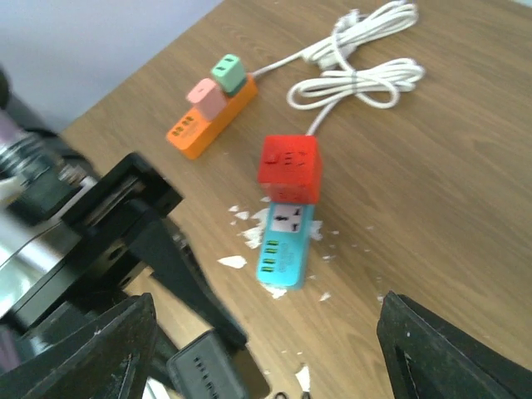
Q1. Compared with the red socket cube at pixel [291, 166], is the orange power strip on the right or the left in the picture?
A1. Left

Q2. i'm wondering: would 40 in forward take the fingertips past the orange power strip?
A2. Yep

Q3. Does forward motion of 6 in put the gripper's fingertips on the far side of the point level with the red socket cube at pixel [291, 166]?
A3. Nope

